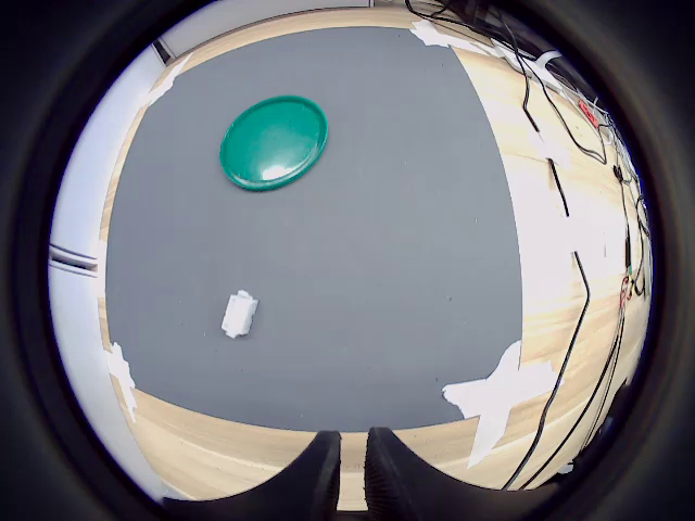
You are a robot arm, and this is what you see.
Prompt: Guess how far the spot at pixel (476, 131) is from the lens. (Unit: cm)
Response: 20.0

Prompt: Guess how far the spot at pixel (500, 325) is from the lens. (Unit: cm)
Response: 18.6

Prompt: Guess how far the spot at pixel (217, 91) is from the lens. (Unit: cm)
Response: 21.8

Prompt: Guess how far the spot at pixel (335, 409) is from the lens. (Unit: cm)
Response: 18.6

